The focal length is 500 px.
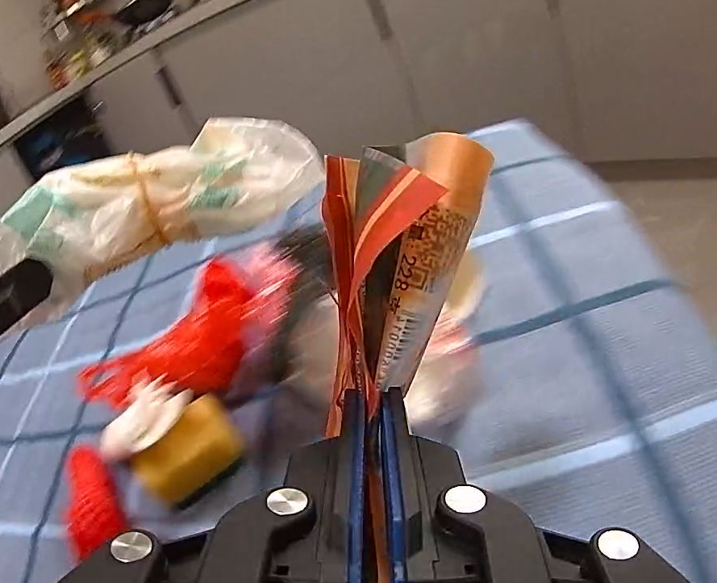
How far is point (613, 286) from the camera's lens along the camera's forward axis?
0.985 ft

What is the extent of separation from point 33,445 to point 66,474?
85 millimetres

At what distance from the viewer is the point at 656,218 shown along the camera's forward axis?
3.395ft

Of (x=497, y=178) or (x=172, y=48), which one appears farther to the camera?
(x=172, y=48)

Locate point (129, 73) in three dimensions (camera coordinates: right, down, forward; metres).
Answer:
(-0.827, -0.779, 1.533)

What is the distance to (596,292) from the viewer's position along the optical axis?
0.302 m

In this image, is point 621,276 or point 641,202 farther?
point 641,202

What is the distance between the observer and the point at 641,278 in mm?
296

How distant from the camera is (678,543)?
166 mm

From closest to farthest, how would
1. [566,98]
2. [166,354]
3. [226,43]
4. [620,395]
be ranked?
[620,395] < [166,354] < [566,98] < [226,43]

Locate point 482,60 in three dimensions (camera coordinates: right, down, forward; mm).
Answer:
(303, -562, 1100)

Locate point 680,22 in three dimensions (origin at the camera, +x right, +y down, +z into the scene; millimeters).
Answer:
(718, -598, 819)

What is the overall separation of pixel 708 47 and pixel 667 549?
3.747ft

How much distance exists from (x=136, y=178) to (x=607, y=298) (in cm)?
28.0

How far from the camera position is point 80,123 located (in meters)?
1.786

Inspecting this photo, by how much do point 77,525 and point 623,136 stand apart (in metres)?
1.293

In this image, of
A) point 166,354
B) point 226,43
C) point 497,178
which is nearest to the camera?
point 166,354

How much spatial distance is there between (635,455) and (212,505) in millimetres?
244

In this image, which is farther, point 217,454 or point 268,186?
point 217,454

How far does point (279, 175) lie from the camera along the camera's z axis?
20.5cm

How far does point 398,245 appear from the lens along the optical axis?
11.6cm

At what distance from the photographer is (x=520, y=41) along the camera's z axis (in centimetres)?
102.6

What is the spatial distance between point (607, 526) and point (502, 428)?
0.083 meters
